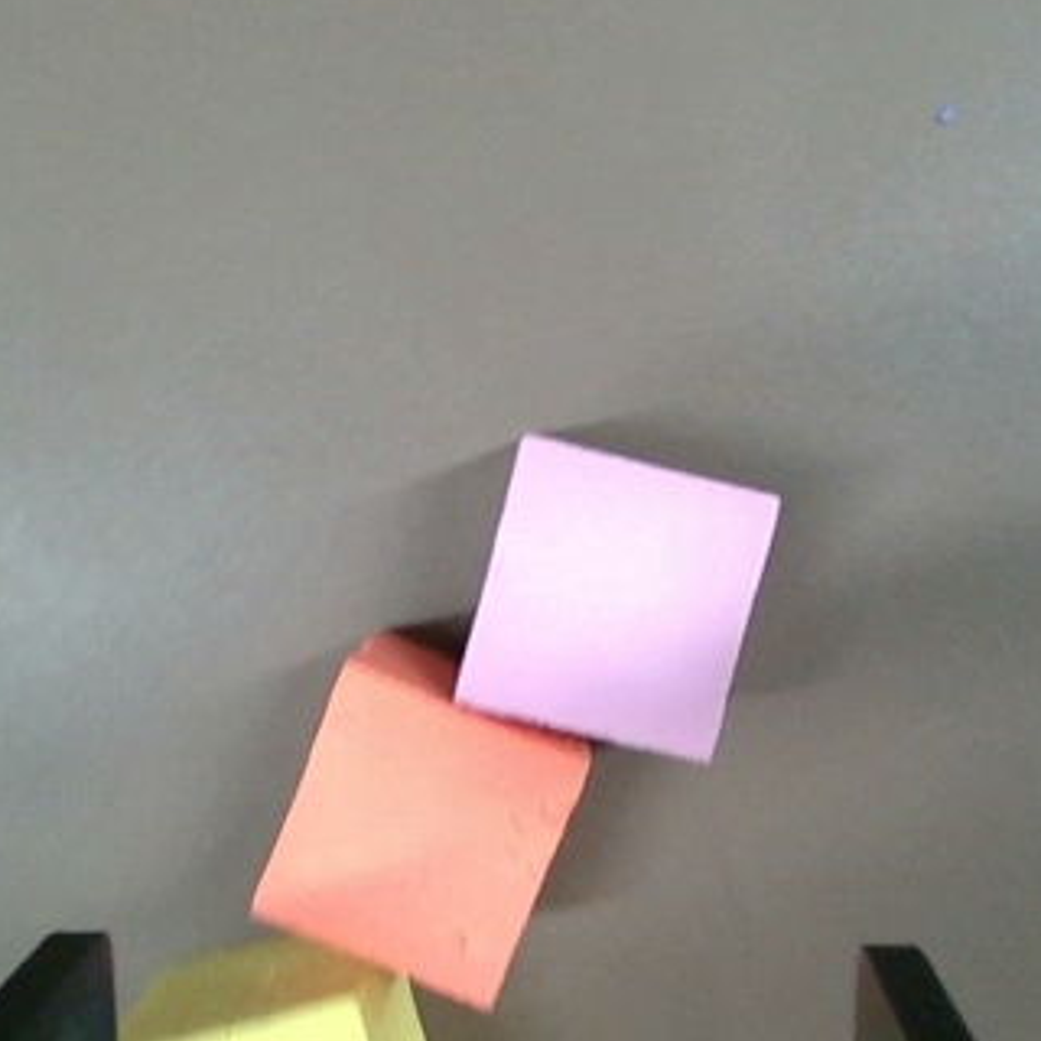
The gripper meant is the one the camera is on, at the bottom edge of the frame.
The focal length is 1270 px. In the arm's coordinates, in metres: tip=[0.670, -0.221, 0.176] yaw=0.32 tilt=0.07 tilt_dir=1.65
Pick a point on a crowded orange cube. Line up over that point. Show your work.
Crowded orange cube: pixel (424, 818)
Spot straight below the gripper: (513, 800)
Error right in the picture ≈ -0.019 m
Error up in the picture ≈ -0.004 m
Picture right, in the arm's axes = (cos(yaw), sin(yaw)) = (cos(0.32), sin(0.32)) = (0.949, 0.315)
Picture up, in the arm's axes = (-sin(yaw), cos(yaw)) = (-0.315, 0.949)
Move = error right × picture right + error up × picture up = -0.019 × (0.949, 0.315) + (-0.004) × (-0.315, 0.949) = (-0.017, -0.010) m
Target = tip + move = (0.670, -0.221) + (-0.017, -0.010) = (0.653, -0.231) m
Distance to move = √((-0.017)² + (-0.010)²) = 0.01972 m
Lined up to begin with (within 0.02 m)? 0.01972 < 0.02, so yes
